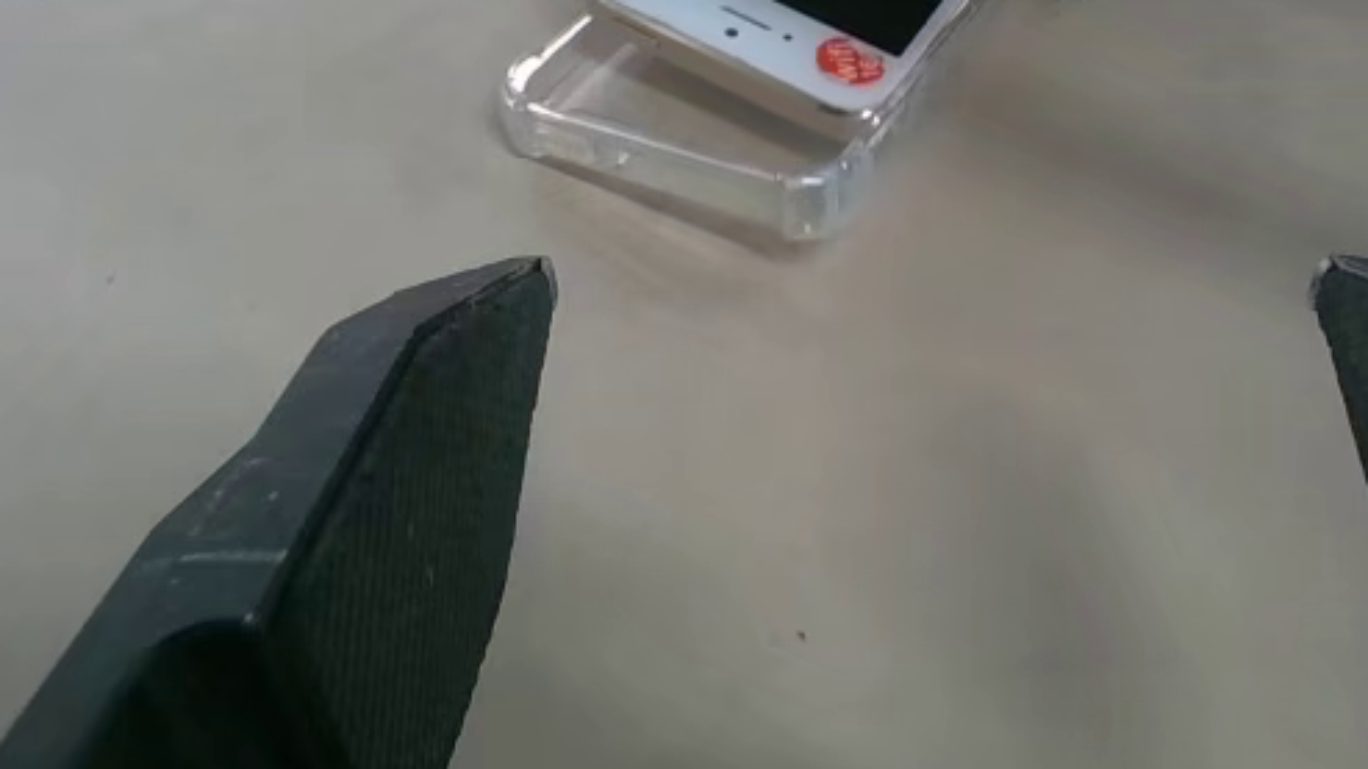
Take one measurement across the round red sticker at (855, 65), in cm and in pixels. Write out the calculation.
True size ≈ 1.1 cm
Opposite edges: (819, 47), (881, 78)
Size in the image = √((881 - 819)² + (78 - 47)²) = 69 px
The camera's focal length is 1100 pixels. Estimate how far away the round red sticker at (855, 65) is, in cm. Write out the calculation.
Depth = focal length × true size / size in the image = 1100 × 1.1 / 69 = 17.5 cm
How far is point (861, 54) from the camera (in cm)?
16.9
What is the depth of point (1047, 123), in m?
0.18
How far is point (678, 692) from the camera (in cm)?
10.9
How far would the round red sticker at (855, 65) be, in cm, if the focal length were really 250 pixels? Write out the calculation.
Depth = focal length × true size / size in the image = 250 × 1.1 / 69 = 4.0 cm
